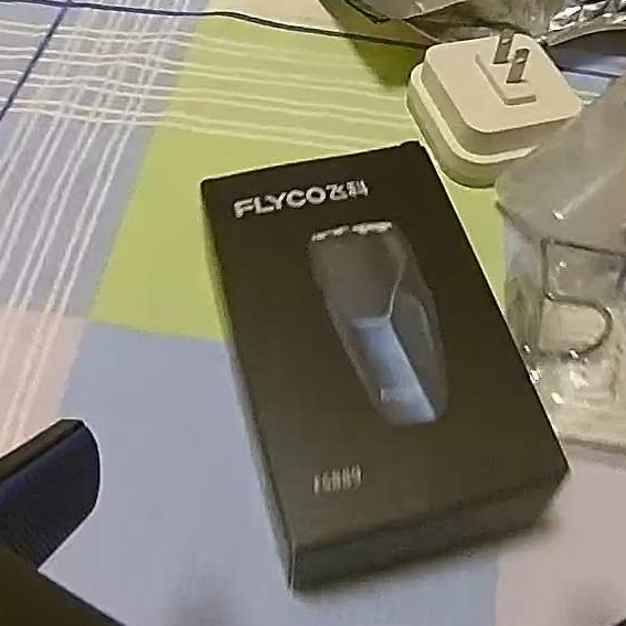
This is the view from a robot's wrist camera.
[request] To drag the white plug toward the middle of the image, which side of it do you hold, left or right? Return JSON.
[reply] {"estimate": "left"}
[request] Which way should the white plug slide to get closer to the centre of the photo, right or left? Return JSON.
[reply] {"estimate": "left"}
